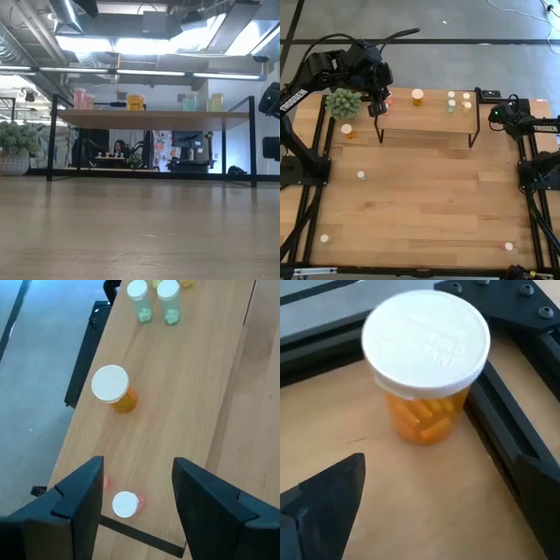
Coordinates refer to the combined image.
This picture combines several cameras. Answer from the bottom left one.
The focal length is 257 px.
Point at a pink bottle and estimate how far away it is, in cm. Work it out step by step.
Location: (126, 504)
Edges: (115, 514), (135, 494)
Size in pixels = √((135 − 115)² + (514 − 494)²) = 28 px
True size ≈ 3.0 cm
Depth = focal length × true size ÷ size in pixels = 257 × 3.0 ÷ 28 = 27.5 cm
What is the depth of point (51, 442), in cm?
138.6
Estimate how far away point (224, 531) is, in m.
0.07
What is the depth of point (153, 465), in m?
0.33
